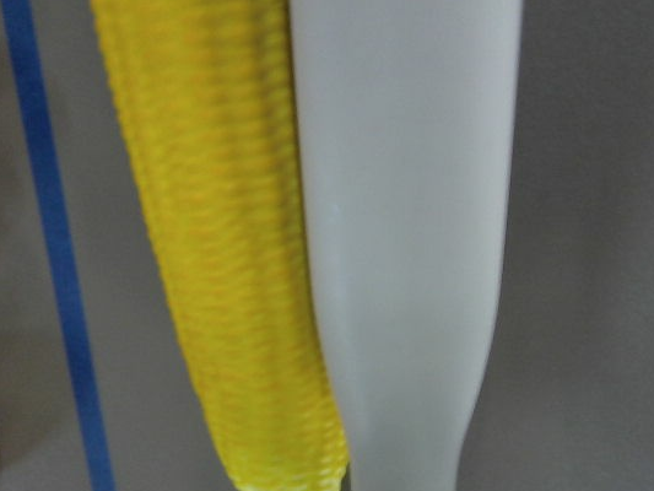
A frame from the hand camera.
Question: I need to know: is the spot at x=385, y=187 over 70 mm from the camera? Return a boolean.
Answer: True

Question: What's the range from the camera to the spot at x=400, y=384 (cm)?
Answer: 10.4 cm.

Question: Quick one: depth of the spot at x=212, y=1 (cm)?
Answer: 9.1 cm.

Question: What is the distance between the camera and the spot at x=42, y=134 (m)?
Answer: 0.184 m.

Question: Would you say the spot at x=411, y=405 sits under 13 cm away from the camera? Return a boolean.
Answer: True

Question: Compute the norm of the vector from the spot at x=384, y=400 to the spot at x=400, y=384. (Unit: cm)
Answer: 0.5 cm.

